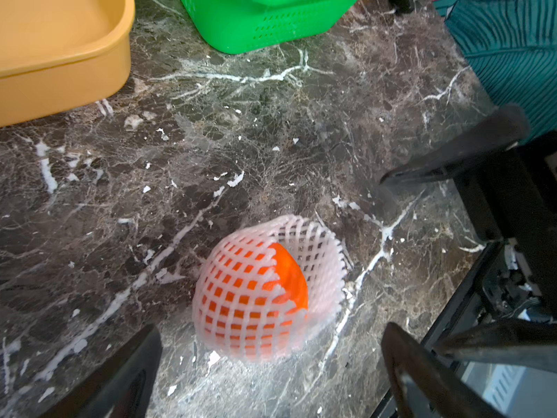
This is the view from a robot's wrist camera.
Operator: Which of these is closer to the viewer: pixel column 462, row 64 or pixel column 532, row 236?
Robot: pixel column 532, row 236
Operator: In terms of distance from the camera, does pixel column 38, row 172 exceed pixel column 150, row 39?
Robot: no
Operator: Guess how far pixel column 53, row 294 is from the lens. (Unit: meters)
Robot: ~0.156 meters
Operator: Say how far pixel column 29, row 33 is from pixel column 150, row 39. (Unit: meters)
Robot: ~0.091 meters
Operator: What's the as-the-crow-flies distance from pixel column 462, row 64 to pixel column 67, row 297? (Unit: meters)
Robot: ~0.672 meters
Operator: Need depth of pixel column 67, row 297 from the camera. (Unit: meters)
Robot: ~0.158 meters
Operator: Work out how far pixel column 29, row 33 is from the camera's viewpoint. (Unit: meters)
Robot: ~0.178 meters
